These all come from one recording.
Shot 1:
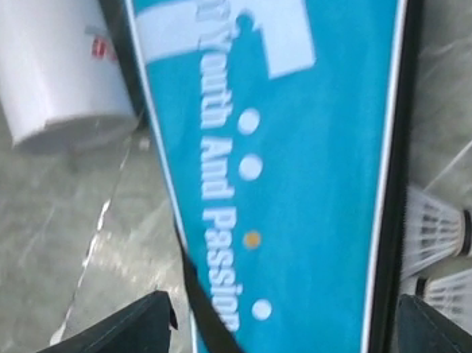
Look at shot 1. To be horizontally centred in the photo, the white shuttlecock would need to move left.
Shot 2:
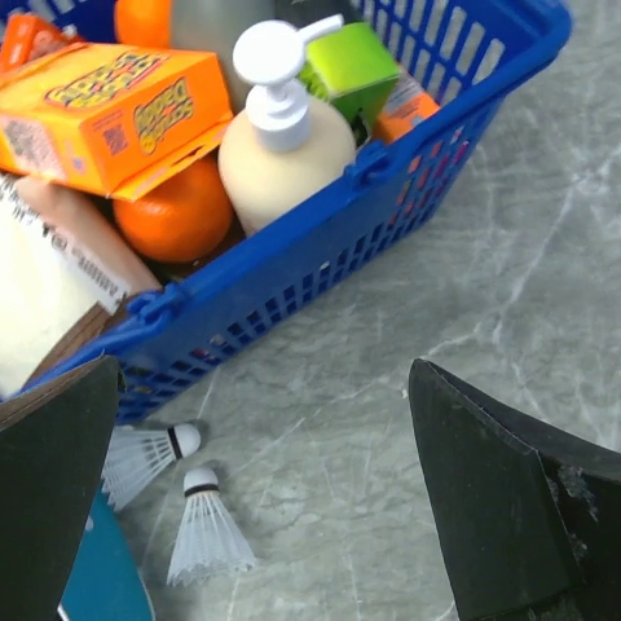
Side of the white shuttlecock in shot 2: left.
